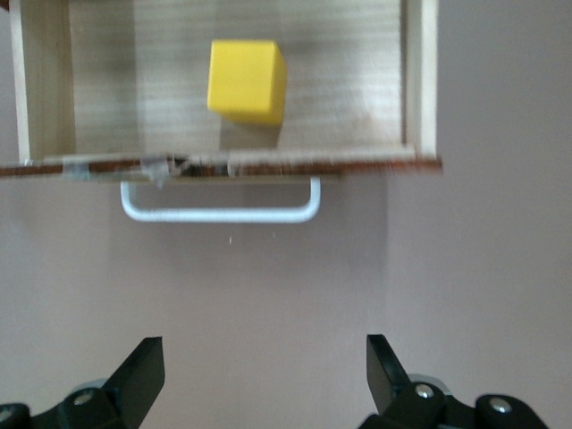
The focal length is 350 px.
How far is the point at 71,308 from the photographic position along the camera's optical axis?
1.490 ft

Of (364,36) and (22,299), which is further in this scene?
(22,299)

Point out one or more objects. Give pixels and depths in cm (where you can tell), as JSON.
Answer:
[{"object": "block", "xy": [247, 80], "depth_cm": 25.0}, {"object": "handle", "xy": [221, 213]}, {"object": "drawer", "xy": [349, 90], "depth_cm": 28.7}]

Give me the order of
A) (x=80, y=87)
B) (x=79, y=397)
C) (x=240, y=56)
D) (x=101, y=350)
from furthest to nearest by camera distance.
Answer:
(x=101, y=350)
(x=80, y=87)
(x=240, y=56)
(x=79, y=397)

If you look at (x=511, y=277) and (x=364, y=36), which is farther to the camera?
(x=511, y=277)

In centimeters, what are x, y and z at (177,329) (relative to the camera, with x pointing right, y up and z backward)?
(-13.9, -14.3, -43.4)

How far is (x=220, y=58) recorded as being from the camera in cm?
25.3

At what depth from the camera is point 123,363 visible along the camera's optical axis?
0.125 metres

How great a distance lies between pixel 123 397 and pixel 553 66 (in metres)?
0.478

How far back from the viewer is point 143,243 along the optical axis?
43.9cm

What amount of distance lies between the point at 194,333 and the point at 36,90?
305mm

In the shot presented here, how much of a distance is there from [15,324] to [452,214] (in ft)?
1.907

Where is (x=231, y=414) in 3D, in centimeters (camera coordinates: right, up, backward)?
(-7.1, -24.5, -42.5)

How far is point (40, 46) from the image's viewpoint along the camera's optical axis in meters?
0.291

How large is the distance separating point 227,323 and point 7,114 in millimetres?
413

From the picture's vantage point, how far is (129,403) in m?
0.117

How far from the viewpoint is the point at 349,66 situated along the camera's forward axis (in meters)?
0.286

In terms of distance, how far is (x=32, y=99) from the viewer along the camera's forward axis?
28.2cm
